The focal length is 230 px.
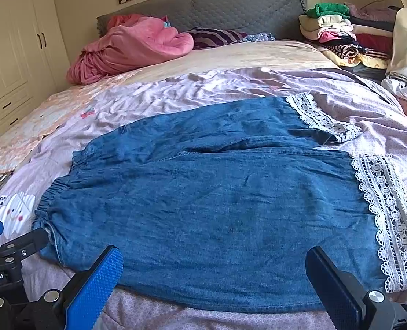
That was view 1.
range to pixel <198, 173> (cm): 28.6
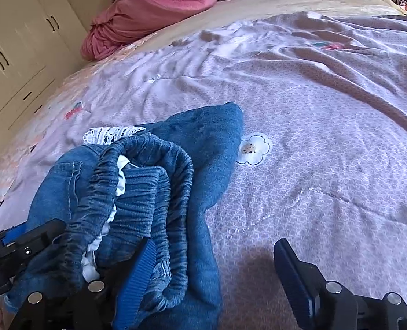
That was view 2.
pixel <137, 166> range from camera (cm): 13.0
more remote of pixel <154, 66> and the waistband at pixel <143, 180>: pixel <154, 66>
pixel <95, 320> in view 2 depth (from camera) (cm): 5.1
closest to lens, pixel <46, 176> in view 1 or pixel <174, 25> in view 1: pixel <46, 176> in view 1
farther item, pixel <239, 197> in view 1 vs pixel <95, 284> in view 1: pixel <239, 197> in view 1
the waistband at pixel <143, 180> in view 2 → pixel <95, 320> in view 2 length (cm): 8.1
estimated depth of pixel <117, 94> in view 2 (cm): 41.2
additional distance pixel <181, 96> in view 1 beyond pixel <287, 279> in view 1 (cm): 42.8
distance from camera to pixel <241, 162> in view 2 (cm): 17.2
